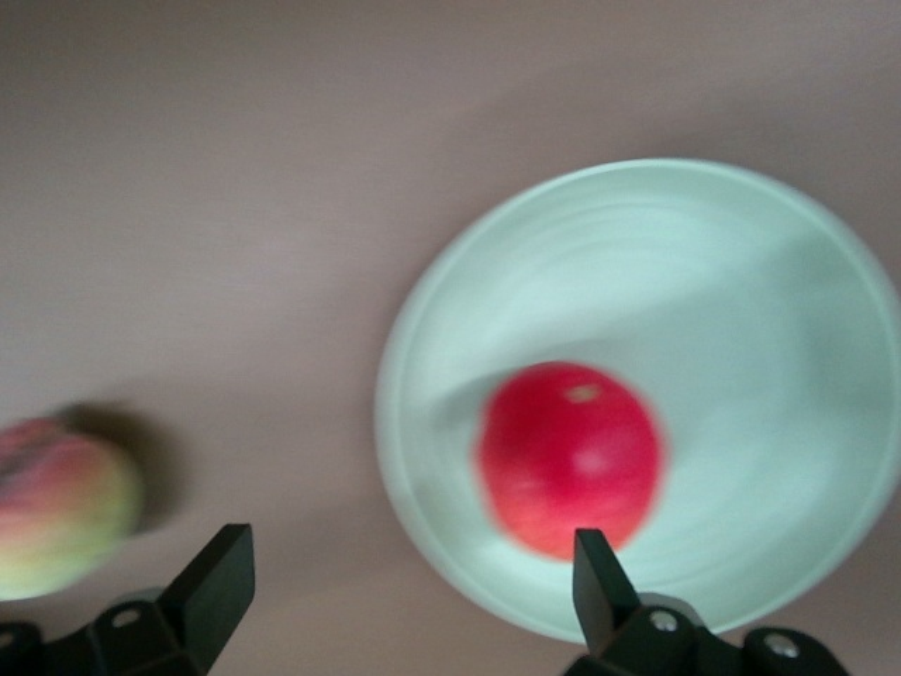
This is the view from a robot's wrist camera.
[request] I'm about to grab the red fruit near 570,444. How wide is it?
[reply] 7.6 centimeters
[request] What distance separates the red fruit near 570,444 from the camera?
[reply] 21.6 centimeters
[request] What's the distance between the peach near 71,486 and the red fruit near 570,444?
[reply] 21.5 centimeters
